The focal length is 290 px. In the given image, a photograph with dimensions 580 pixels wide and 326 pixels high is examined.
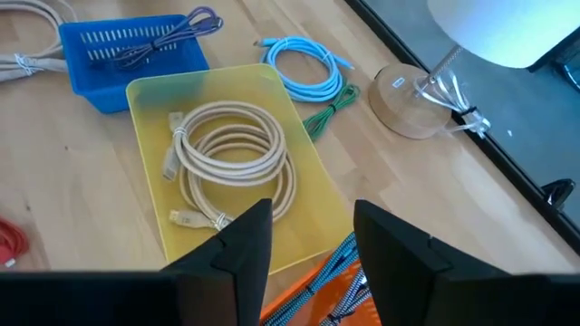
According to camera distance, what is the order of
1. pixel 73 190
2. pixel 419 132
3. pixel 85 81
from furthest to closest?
pixel 419 132
pixel 85 81
pixel 73 190

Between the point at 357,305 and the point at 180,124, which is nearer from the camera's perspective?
the point at 357,305

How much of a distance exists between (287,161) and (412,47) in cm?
39.9

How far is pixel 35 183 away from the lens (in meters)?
0.32

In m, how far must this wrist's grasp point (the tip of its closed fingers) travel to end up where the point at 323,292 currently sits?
0.23

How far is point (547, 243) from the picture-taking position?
0.47 meters

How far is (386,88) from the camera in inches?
19.42

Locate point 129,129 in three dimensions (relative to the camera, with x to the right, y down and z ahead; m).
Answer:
(-0.206, -0.042, 0.378)

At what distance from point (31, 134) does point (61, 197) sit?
0.09m

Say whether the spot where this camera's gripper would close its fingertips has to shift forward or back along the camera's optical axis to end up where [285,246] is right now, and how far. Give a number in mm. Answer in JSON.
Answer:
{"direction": "forward", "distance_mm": 249}

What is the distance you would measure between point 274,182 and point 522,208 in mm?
419

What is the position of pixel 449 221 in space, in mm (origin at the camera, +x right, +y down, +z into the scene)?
(238, 87, 439)

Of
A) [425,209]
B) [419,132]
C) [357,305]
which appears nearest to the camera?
[357,305]

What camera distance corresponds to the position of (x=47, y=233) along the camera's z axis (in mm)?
304

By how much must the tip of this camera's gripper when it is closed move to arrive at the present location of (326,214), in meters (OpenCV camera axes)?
(0.035, 0.046, 0.263)

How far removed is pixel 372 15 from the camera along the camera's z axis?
2.019 ft

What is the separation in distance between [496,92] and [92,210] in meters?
2.57

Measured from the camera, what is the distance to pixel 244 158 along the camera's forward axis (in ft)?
1.31

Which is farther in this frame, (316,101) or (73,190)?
(316,101)

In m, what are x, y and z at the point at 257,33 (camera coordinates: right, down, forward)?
(-0.058, -0.231, 0.526)

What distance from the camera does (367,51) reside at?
0.58 meters

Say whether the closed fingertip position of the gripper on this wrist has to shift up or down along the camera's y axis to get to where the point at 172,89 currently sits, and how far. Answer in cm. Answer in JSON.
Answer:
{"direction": "up", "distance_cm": 11.0}

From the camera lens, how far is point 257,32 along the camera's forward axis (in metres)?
0.53

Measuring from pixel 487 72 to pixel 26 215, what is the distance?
8.968 feet

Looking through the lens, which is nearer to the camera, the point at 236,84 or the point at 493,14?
the point at 493,14

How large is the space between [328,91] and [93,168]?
344 mm

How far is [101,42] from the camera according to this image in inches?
15.18
